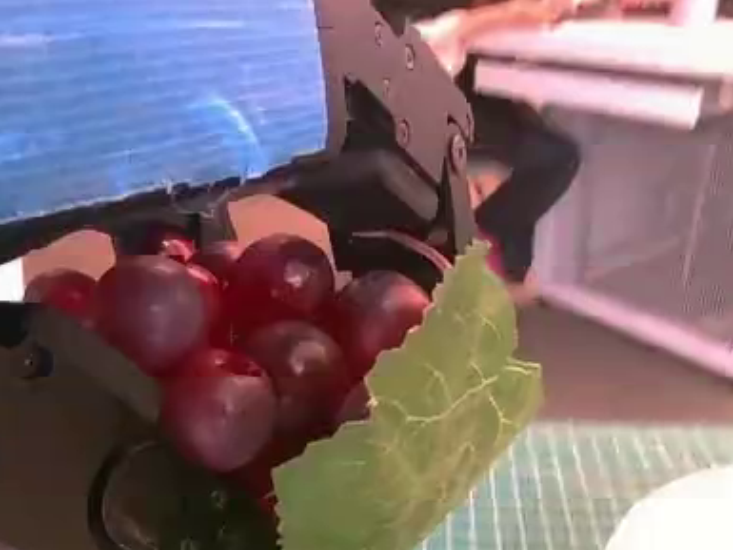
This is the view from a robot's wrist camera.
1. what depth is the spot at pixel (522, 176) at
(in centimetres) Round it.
217 centimetres.
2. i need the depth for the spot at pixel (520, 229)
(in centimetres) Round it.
225 centimetres.
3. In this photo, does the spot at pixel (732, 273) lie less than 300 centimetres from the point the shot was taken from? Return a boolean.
True
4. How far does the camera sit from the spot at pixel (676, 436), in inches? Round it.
15 inches.
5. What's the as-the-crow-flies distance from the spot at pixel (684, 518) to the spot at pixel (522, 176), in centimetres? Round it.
199 centimetres.
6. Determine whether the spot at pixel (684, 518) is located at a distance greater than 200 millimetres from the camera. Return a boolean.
True
